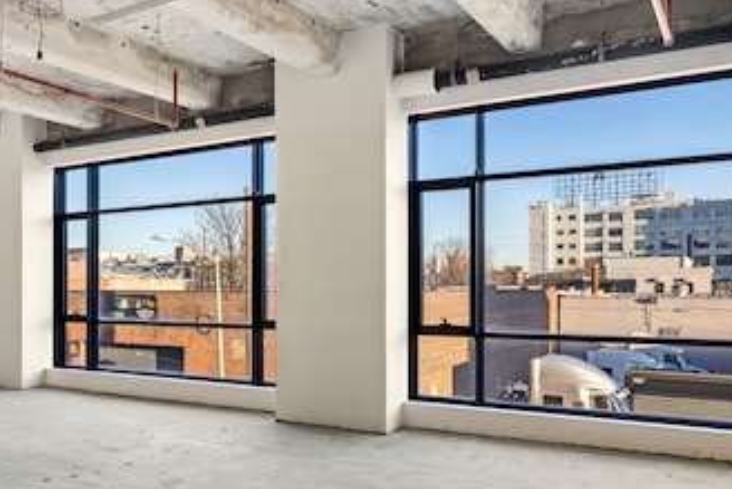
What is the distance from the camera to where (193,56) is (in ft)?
21.6

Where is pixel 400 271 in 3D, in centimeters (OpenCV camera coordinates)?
(26, 23, 611)

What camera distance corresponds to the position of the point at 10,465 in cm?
432

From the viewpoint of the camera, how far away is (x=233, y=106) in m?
7.08

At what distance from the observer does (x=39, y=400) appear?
685 cm

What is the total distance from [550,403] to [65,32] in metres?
4.74

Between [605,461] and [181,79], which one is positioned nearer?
[605,461]

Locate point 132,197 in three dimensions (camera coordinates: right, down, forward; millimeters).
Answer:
(-2639, -531, 7843)

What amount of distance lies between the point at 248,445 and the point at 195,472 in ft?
2.78

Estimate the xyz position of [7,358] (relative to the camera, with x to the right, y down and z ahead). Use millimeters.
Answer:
(-4175, 1322, 7761)

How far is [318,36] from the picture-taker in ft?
18.9

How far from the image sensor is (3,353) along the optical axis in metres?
7.79

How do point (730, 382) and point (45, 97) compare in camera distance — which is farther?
point (45, 97)

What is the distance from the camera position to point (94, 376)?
7520 mm

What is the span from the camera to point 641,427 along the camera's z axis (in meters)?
5.40

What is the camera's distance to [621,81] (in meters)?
5.61

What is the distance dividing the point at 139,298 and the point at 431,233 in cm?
350

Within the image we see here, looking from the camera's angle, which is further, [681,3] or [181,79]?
[181,79]

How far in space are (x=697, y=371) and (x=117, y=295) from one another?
224 inches

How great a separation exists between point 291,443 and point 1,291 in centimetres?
460

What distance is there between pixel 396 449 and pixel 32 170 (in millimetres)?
5461
